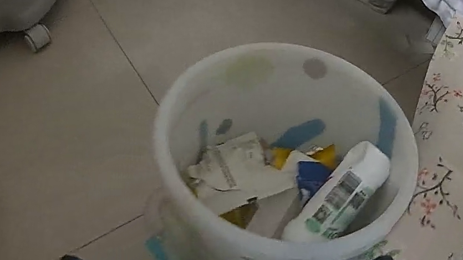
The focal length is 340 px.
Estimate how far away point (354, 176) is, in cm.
23.3
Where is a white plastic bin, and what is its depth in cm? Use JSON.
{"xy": [184, 93], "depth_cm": 24.8}
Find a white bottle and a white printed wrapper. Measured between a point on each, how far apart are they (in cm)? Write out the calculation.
White bottle: pixel (337, 199), depth: about 23.5 cm
White printed wrapper: pixel (234, 172), depth: about 27.4 cm
Offset across the image: about 7.6 cm
Depth offset = 27.4 - 23.5 = 3.9 cm
Distance = sqrt(offset across the image^2 + depth offset^2) = sqrt(7.6^2 + 3.9^2) = 8.5 cm
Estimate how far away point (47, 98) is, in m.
0.61
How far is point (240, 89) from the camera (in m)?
0.30
